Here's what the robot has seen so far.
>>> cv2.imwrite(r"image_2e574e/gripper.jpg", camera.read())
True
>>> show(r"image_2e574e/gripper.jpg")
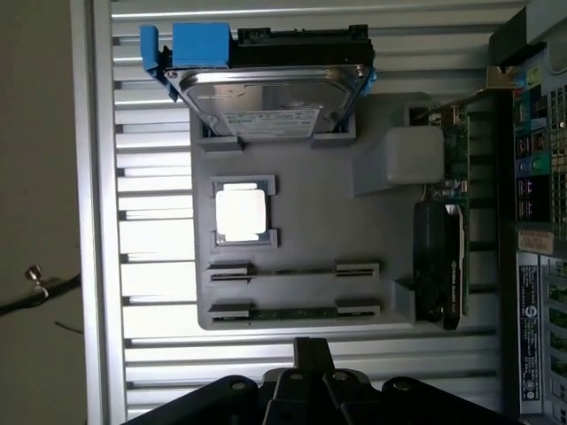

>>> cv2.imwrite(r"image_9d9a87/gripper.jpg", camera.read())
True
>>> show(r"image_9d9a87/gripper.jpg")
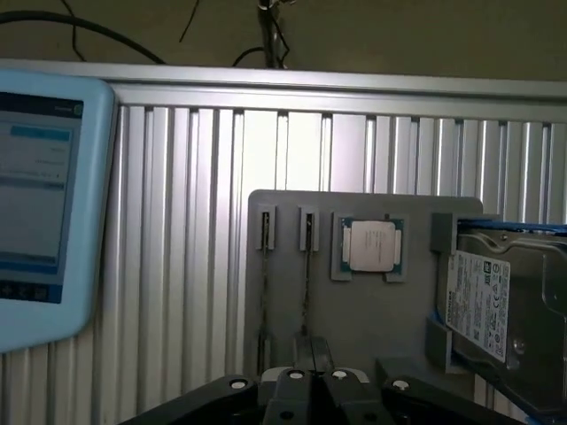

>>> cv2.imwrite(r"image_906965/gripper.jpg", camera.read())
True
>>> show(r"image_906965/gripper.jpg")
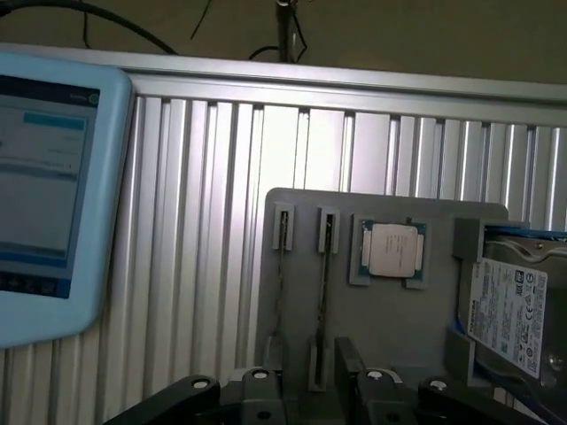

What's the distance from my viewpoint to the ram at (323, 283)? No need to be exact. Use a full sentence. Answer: The distance from the camera to the ram at (323, 283) is 29 cm.
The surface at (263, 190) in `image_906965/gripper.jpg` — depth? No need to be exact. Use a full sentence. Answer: The depth of the surface at (263, 190) in `image_906965/gripper.jpg` is 30 cm.
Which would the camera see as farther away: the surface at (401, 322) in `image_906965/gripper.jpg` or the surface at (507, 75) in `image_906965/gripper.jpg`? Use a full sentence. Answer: Of the pair the surface at (401, 322) in `image_906965/gripper.jpg` and the surface at (507, 75) in `image_906965/gripper.jpg`, the one farther out is the surface at (507, 75) in `image_906965/gripper.jpg`.
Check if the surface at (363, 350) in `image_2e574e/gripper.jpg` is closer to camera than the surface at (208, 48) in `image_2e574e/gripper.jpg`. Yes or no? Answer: no
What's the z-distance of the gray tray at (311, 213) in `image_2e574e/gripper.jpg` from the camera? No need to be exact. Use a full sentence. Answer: Judging by eye, the gray tray at (311, 213) in `image_2e574e/gripper.jpg` is 31 cm from the camera.
